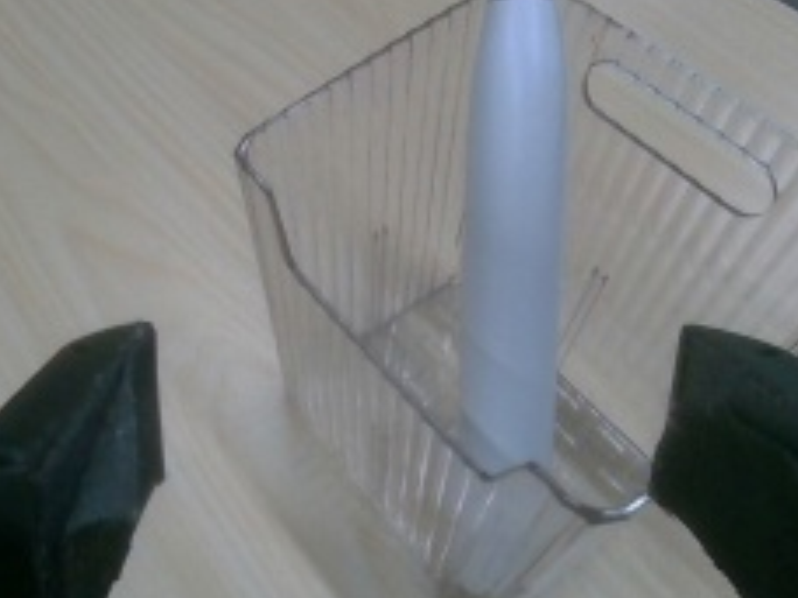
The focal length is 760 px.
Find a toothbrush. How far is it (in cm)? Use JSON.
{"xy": [516, 152], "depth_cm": 17.6}
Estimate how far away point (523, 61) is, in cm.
17.4
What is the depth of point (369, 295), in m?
0.248
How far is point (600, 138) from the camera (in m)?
0.194
